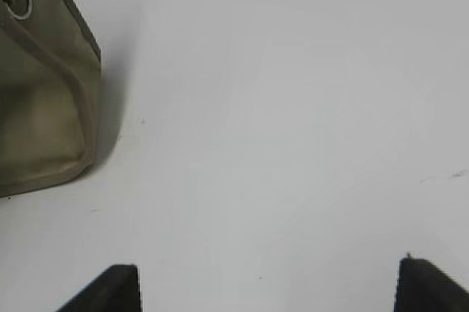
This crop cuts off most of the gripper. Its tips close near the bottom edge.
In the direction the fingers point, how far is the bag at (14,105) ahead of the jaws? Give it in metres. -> roughly 0.296 m
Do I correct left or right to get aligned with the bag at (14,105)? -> left
